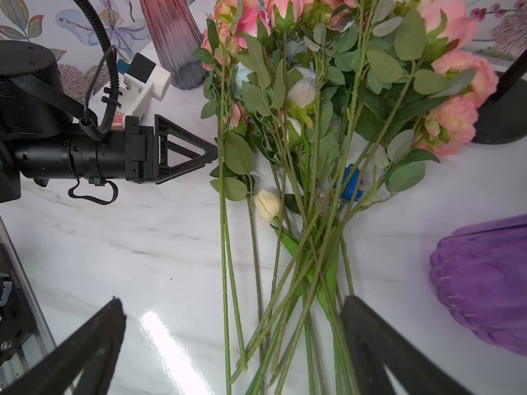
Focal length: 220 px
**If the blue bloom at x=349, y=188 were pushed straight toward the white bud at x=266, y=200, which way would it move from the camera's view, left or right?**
left

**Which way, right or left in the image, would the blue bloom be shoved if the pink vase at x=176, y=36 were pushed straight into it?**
right

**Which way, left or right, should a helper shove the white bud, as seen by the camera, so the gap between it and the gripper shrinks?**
left

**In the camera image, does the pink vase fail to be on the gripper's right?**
yes

